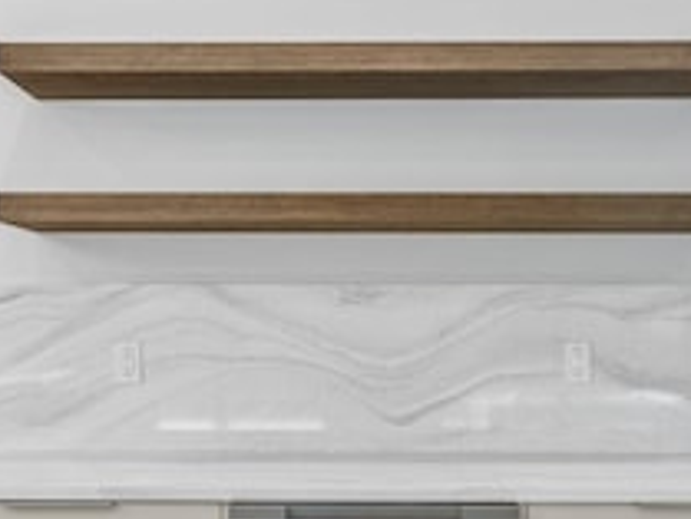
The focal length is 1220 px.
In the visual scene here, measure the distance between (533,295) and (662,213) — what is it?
387 mm

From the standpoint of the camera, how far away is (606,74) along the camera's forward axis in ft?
9.51

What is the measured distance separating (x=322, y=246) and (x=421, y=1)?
0.67 metres

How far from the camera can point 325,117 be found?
124 inches

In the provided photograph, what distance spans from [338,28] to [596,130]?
0.70 m

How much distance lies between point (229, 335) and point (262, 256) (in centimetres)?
22

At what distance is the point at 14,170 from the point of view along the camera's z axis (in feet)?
10.3

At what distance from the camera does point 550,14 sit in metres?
3.16

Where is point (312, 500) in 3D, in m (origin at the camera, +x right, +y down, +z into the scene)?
(-0.07, 0.49, 2.45)

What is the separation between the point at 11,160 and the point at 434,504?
145 cm

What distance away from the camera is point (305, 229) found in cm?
299

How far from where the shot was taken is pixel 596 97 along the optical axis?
3109 mm

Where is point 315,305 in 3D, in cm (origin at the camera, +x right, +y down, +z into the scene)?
(-7, 12, 309)

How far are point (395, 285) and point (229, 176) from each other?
503 mm

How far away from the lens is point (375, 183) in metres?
3.12

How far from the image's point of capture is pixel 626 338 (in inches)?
120

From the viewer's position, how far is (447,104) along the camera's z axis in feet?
10.3

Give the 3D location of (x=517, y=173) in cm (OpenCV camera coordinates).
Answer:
(44, -21, 313)
